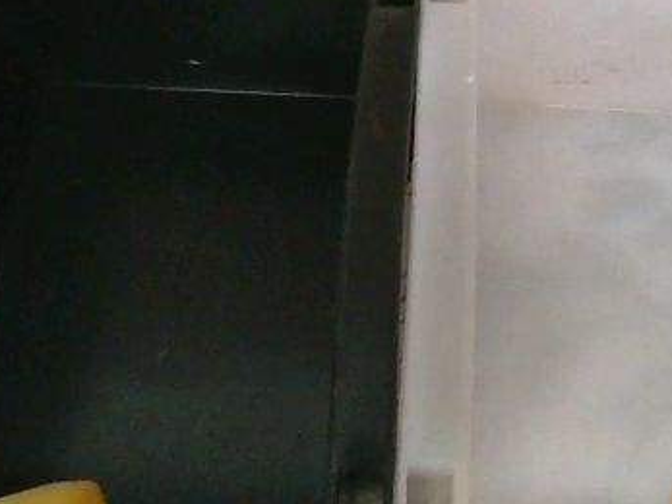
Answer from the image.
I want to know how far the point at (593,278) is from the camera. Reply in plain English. It's roughly 198 millimetres from the lens.
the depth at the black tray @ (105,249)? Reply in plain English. About 206 millimetres.
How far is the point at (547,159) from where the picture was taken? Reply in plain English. About 212 millimetres.
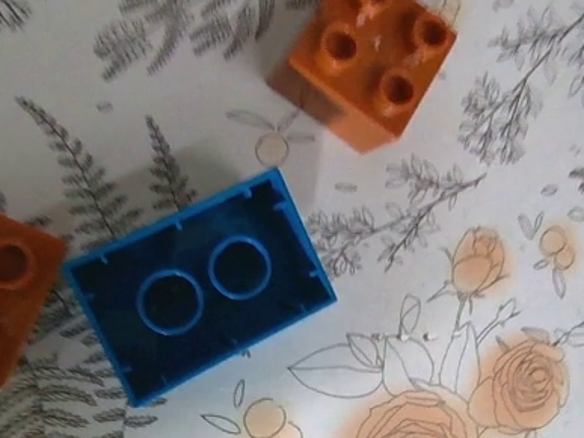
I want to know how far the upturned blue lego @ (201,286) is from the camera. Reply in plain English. It's roughly 125 millimetres from the lens.
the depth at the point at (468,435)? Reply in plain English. About 159 millimetres.
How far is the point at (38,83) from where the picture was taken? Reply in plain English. About 133 millimetres.
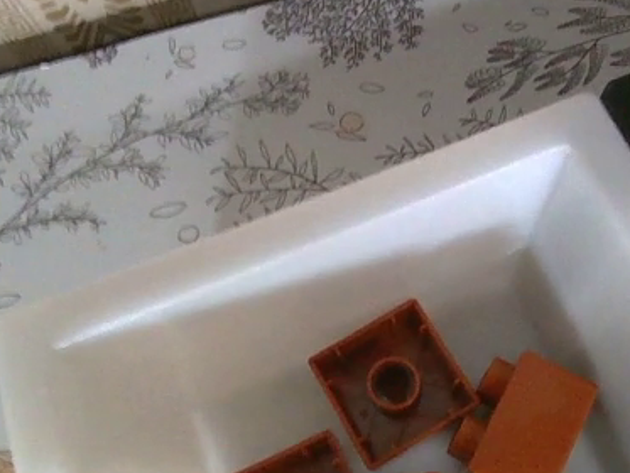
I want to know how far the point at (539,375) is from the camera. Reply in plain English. It's roughly 147 millimetres from the lens.
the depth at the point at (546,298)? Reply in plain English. About 161 millimetres.
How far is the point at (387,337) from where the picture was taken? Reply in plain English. About 165 millimetres.
